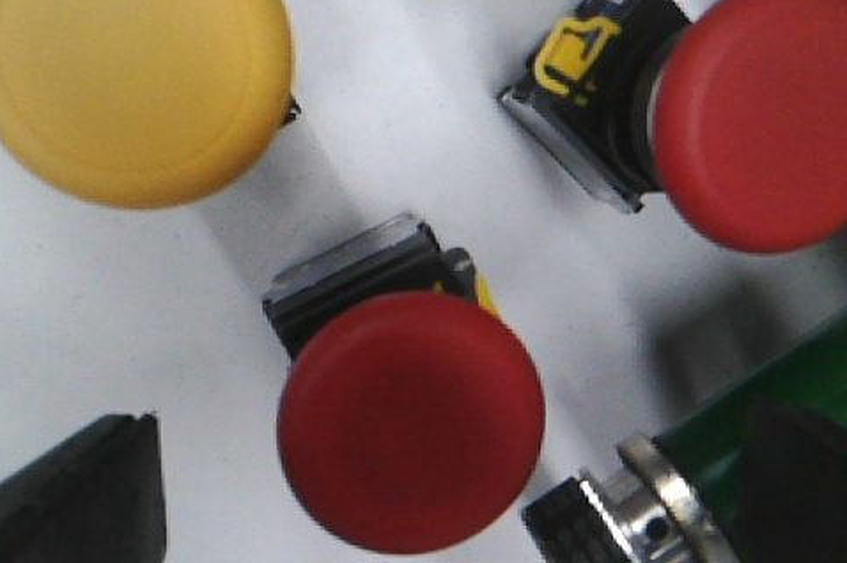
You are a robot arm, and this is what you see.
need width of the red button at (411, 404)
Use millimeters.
~37 mm
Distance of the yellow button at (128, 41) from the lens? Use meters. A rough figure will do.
~0.10 m
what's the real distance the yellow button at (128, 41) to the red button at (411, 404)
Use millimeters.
~59 mm
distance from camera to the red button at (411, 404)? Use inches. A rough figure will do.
~5 in
